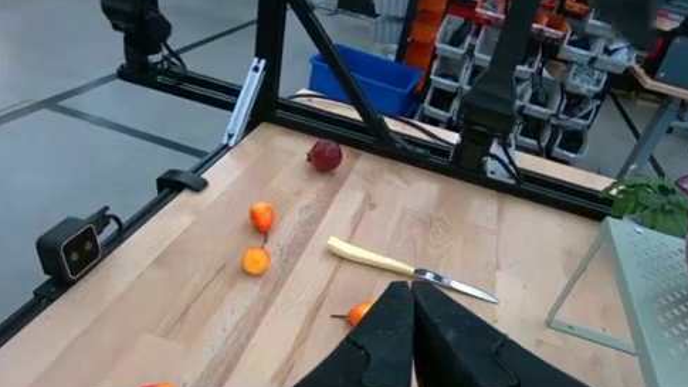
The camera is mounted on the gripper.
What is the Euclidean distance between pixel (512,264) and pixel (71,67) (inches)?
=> Looks like 116.6 inches.
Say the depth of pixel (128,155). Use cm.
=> Maybe 213.9 centimetres.
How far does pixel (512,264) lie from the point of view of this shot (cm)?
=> Somewhere near 59.8 centimetres.
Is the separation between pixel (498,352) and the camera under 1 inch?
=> No.
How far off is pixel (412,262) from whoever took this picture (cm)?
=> Around 56.4 centimetres.
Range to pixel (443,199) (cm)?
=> Roughly 70.1 centimetres.
